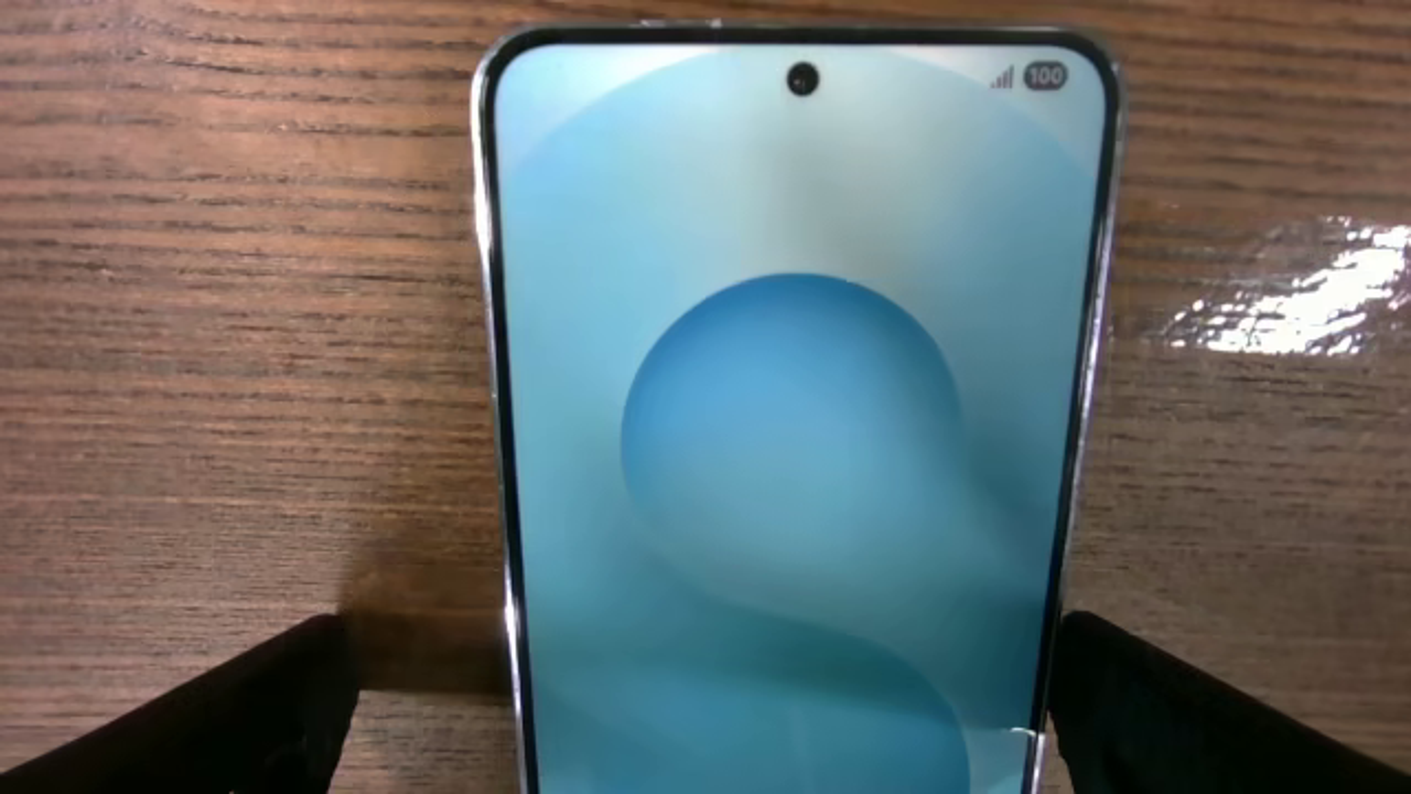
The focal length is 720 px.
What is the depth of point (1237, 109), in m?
0.088
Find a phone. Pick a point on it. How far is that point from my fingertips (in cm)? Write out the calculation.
Where the fingertips would meet: at (699, 651), depth ≈ 9.5 cm
Phone: at (796, 206), depth ≈ 8.2 cm
Ahead = object depth − fingertip depth = 8.2 − 9.5 = -1.3 cm
Right of the fingertips ≈ 1.1 cm
Down from the fingertips ≈ -5.6 cm
Distance = √(ahead² + right² + down²) = √((-1.3)² + 1.1² + (-5.6)²) = 5.9 cm
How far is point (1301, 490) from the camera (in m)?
0.099
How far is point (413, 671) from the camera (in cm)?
10.1
